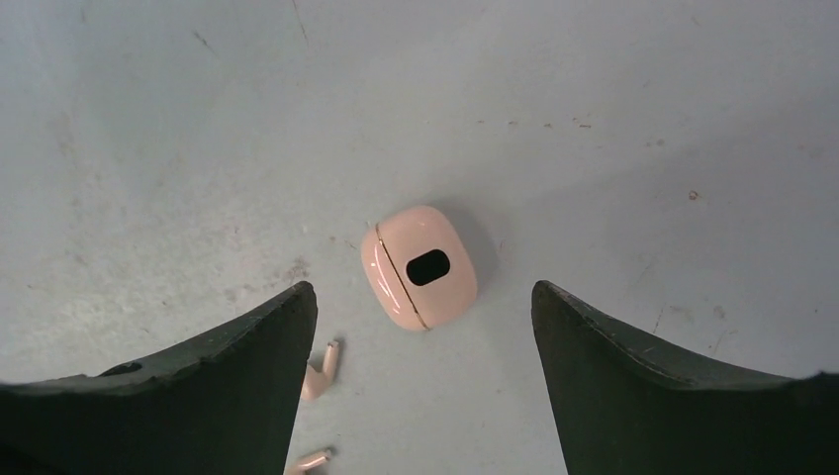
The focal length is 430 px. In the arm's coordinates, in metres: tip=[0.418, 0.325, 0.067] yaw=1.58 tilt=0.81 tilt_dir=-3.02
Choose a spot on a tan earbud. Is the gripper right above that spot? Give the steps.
Tan earbud: at (319, 380)
Where the gripper would land: (431, 273)
Offset right in the picture ≈ -0.059 m
Offset up in the picture ≈ -0.058 m
Picture right, in the arm's axes = (cos(yaw), sin(yaw)) = (cos(1.58), sin(1.58)) = (-0.009, 1.000)
Picture up, in the arm's axes = (-sin(yaw), cos(yaw)) = (-1.000, -0.009)
Move = offset right · picture right + offset up · picture up = -0.059 · (-0.009, 1.000) + (-0.058) · (-1.000, -0.009) = (0.059, -0.058) m
Target = tip + move = (0.418, 0.325) + (0.059, -0.058) = (0.477, 0.267) m
Distance to move = √(0.059² + (-0.058)²) = 0.083 m
Lined up (within 0.02 m)? 0.083 ≥ 0.02, so no
